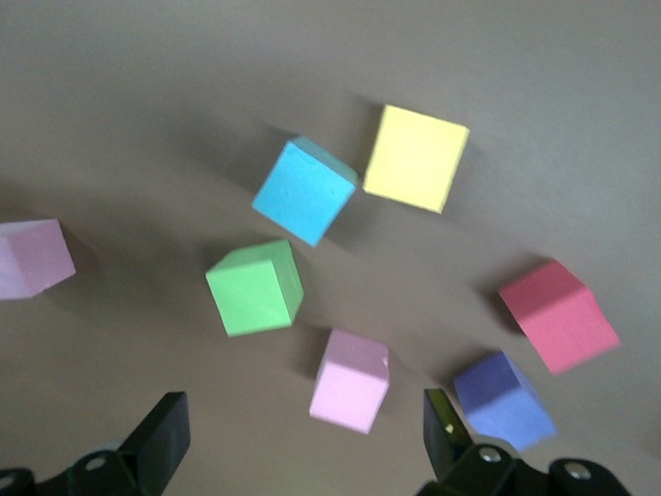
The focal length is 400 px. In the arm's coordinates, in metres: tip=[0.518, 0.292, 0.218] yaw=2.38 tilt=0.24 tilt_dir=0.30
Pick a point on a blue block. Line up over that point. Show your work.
Blue block: at (308, 186)
Going straight down, the gripper lands at: (347, 237)
Gap right in the picture ~ -0.025 m
Gap up in the picture ~ 0.058 m
Picture right, in the arm's axes = (cos(yaw), sin(yaw)) = (cos(2.38), sin(2.38)) = (-0.724, 0.690)
Picture up, in the arm's axes = (-sin(yaw), cos(yaw)) = (-0.690, -0.724)
Move = gap right * picture right + gap up * picture up = -0.025 * (-0.724, 0.690) + 0.058 * (-0.690, -0.724) = (-0.022, -0.059) m
Goal = tip + move = (0.518, 0.292) + (-0.022, -0.059) = (0.496, 0.233) m
Length of the move = sqrt((-0.022)**2 + (-0.059)**2) = 0.063 m
Lined up already (within 0.02 m)? 0.063 >= 0.02, so no
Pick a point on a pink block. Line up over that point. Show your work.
Pink block: at (354, 376)
Going straight down, the gripper lands at: (347, 237)
Gap right in the picture ~ 0.011 m
Gap up in the picture ~ -0.112 m
Picture right, in the arm's axes = (cos(yaw), sin(yaw)) = (cos(2.38), sin(2.38)) = (-0.724, 0.690)
Picture up, in the arm's axes = (-sin(yaw), cos(yaw)) = (-0.690, -0.724)
Move = gap right * picture right + gap up * picture up = 0.011 * (-0.724, 0.690) + (-0.112) * (-0.690, -0.724) = (0.069, 0.089) m
Goal = tip + move = (0.518, 0.292) + (0.069, 0.089) = (0.587, 0.381) m
Length of the move = sqrt(0.069**2 + 0.089**2) = 0.113 m
Lined up already (within 0.02 m)? 0.113 >= 0.02, so no
